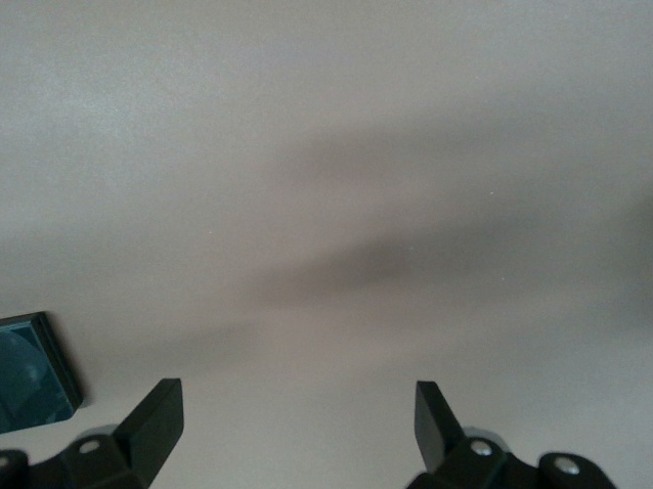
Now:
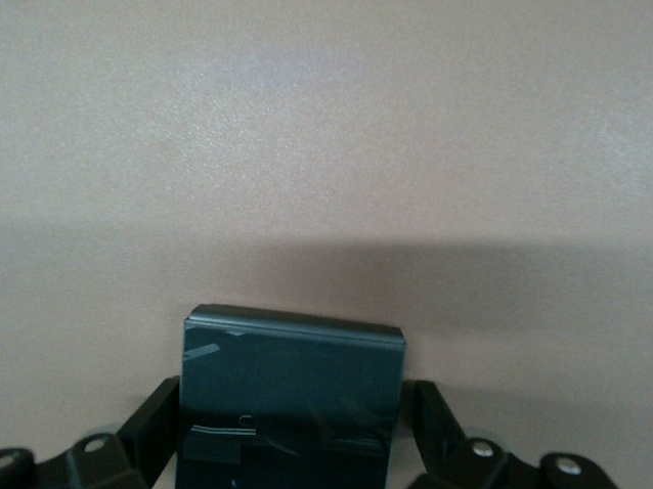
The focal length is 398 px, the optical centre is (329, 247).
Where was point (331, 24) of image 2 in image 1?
out of view
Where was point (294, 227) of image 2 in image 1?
out of view
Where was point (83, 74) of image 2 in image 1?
out of view
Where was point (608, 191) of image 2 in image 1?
[106, 223]
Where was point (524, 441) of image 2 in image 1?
[133, 345]
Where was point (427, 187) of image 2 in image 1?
[19, 249]
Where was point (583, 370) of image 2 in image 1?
[142, 306]
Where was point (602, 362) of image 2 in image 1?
[148, 300]
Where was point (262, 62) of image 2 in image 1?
out of view
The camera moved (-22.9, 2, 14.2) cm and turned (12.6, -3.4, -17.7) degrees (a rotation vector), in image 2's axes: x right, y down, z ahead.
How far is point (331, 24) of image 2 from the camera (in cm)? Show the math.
Match in image 1: out of view, so can't triangulate
Depth by eye ~ 13.3 cm
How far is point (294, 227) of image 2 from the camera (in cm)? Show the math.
Match in image 1: out of view, so can't triangulate
Depth by eye ~ 14.0 cm
